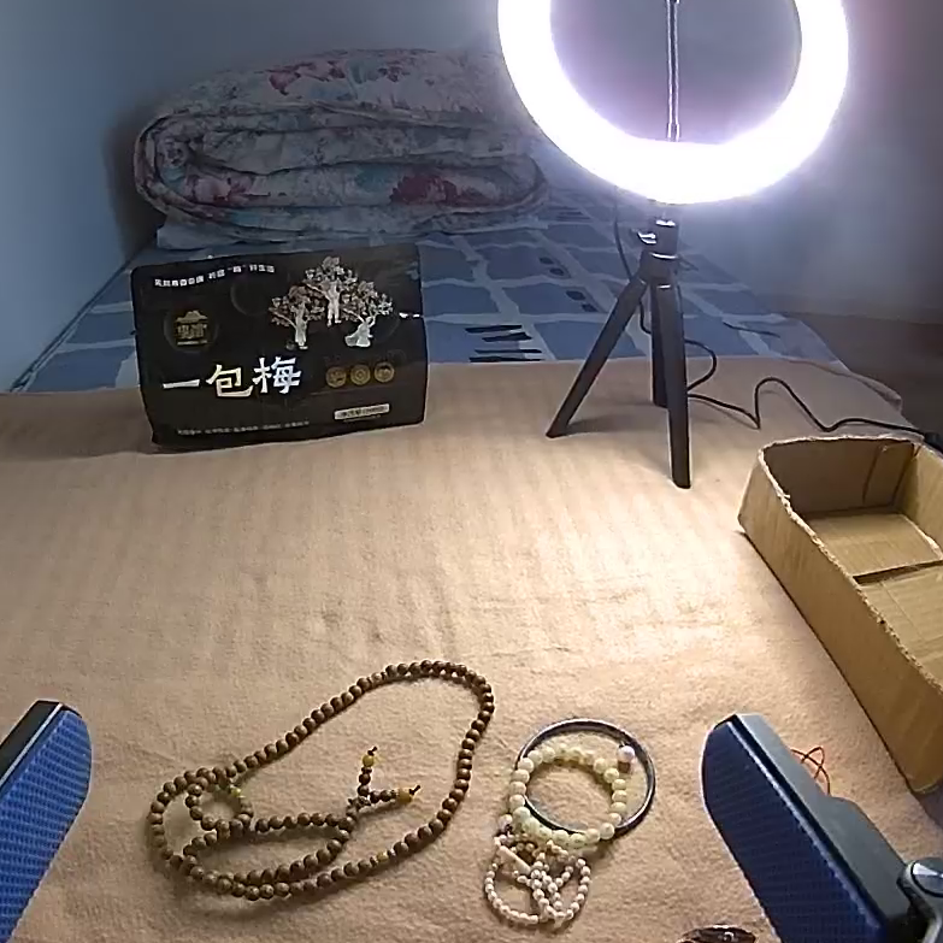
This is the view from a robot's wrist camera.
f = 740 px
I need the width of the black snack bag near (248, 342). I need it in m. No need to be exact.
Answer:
0.15 m
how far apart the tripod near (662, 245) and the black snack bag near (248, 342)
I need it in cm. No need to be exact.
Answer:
33 cm
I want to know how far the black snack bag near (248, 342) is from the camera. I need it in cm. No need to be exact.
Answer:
58 cm
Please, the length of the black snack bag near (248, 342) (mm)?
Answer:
235 mm
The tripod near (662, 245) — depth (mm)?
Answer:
514 mm
